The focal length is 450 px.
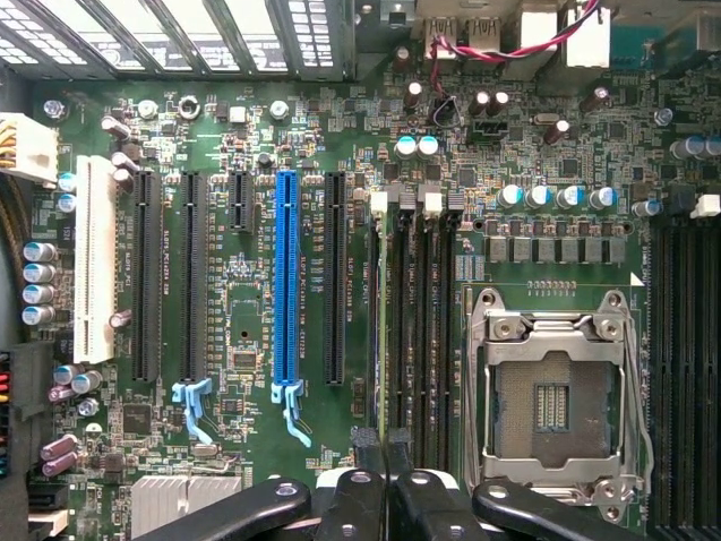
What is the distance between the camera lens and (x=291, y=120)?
0.20 m

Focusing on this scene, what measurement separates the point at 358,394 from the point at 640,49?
19.5 centimetres

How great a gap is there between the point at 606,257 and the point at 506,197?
5.1cm

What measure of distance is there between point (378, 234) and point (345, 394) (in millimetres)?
72

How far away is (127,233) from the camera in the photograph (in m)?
0.20

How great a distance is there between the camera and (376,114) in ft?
0.65

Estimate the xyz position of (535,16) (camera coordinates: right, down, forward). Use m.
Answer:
(0.067, -0.098, 0.171)

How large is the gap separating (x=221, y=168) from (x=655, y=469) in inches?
9.20

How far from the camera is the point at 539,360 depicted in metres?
0.19

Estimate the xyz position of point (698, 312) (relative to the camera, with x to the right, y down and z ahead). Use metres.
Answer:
(0.151, 0.019, 0.197)

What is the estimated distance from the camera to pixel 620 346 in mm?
191

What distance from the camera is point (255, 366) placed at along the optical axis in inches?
7.72

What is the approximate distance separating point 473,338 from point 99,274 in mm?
163

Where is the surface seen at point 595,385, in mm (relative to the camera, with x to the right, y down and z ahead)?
(103, 51, 194)

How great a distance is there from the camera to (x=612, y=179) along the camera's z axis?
0.20m

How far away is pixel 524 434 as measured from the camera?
0.19 m

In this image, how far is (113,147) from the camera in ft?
0.65

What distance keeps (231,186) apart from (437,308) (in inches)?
4.07
